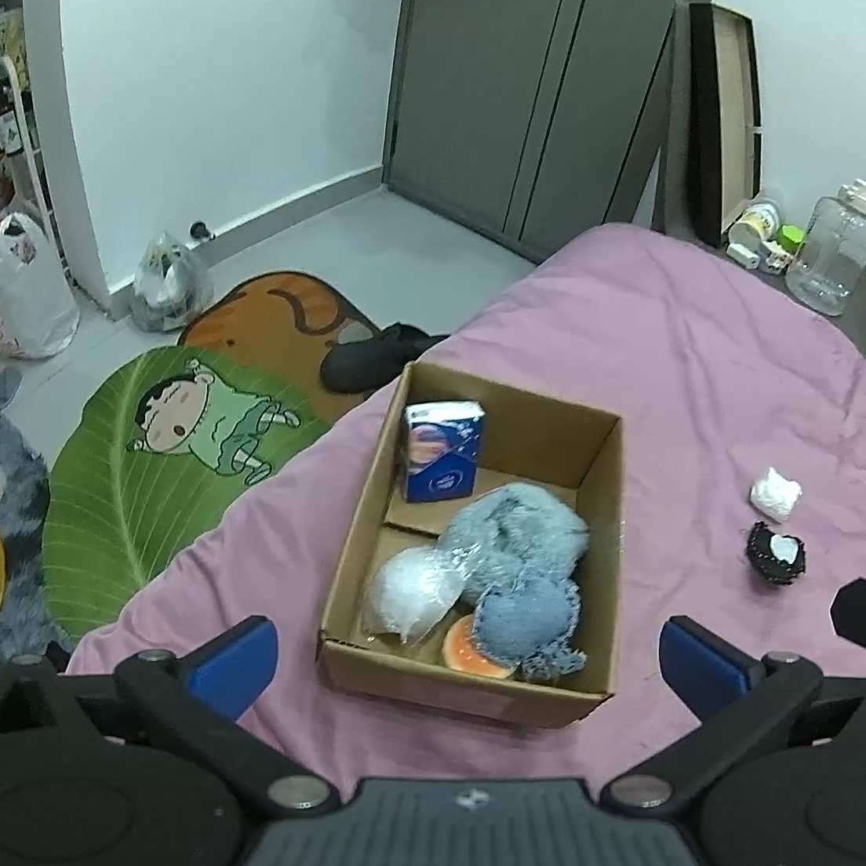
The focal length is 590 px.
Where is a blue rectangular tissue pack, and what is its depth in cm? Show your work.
Pixel: (444, 431)
Edges: (403, 451), (478, 451)
Apparent span = 478 − 403 = 75 px
True span ≈ 5.2 cm
Distance from the camera = focal length × true span ÷ apparent span = 590 × 5.2 ÷ 75 = 40.9 cm
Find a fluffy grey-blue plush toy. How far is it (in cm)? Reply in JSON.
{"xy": [518, 526], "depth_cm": 35.7}
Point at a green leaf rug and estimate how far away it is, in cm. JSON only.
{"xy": [187, 427], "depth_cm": 97.1}
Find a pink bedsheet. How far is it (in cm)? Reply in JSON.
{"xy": [727, 381], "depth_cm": 56.4}
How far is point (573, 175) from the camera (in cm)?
125.7
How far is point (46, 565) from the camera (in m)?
0.760
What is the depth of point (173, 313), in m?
1.074
